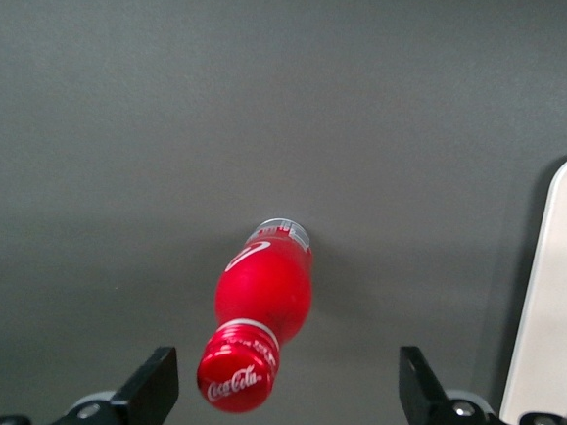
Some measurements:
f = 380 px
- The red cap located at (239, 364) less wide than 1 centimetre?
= No.
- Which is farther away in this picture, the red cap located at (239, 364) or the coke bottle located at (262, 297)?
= coke bottle
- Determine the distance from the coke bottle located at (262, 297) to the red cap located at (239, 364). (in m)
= 0.044
